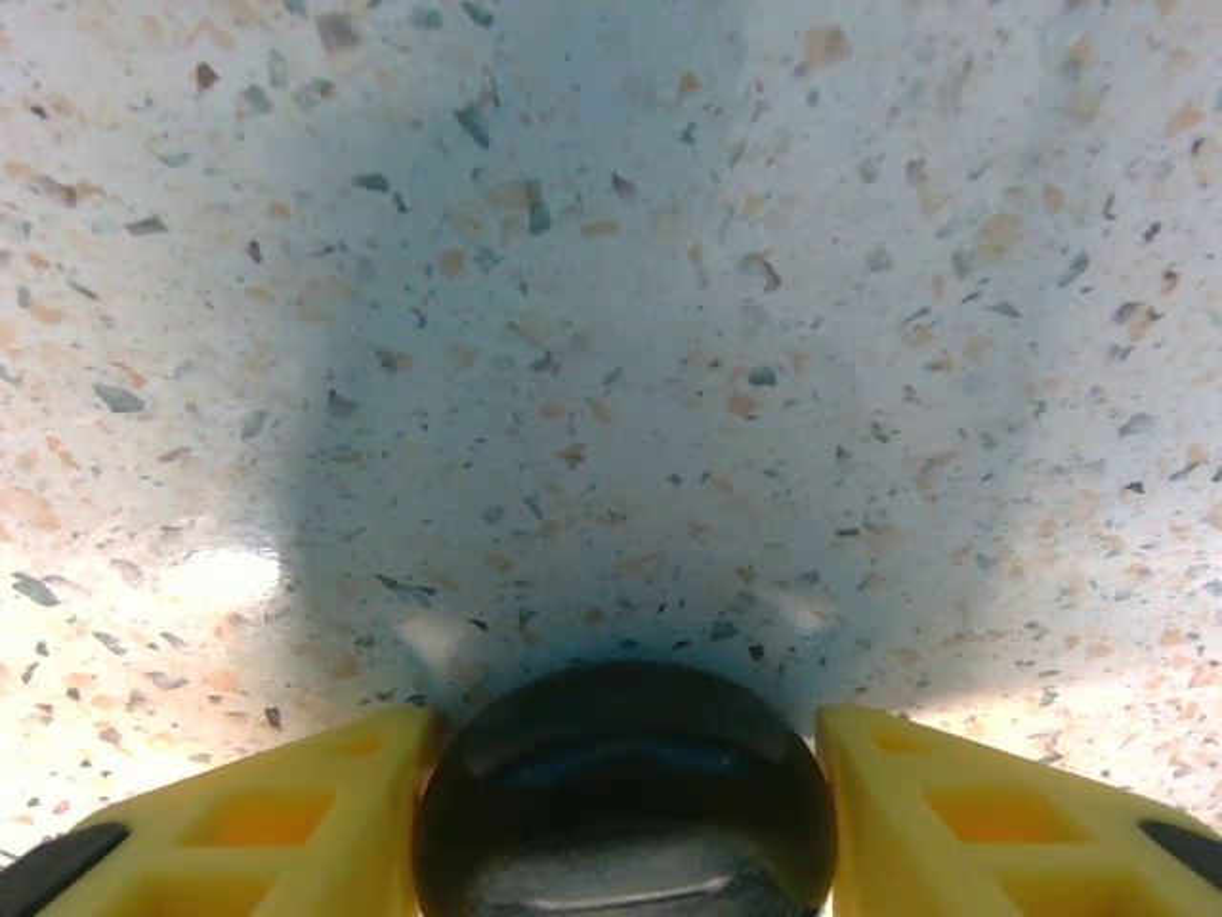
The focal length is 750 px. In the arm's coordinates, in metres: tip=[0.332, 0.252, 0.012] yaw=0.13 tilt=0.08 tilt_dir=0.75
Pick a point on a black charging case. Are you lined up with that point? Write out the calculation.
Black charging case: at (625, 791)
Where the gripper would land: (624, 743)
Offset right in the image ≈ -0.001 m
Offset up in the image ≈ 0.009 m (as if seen from straight overhead; perspective puts the point's pixel below the landing spot)
Image right, in the arm's axes = (cos(yaw), sin(yaw)) = (cos(0.13), sin(0.13)) = (0.992, 0.130)
Image up, in the arm's axes = (-sin(yaw), cos(yaw)) = (-0.130, 0.992)
Move = offset right * image right + offset up * image up = -0.001 * (0.992, 0.130) + 0.009 * (-0.130, 0.992) = (-0.002, 0.009) m
Goal = tip + move = (0.332, 0.252) + (-0.002, 0.009) = (0.330, 0.261) m
Distance to move = sqrt((-0.002)^2 + 0.009^2) = 0.009 m
Lined up (within 0.02 m)? 0.009 < 0.02, so yes
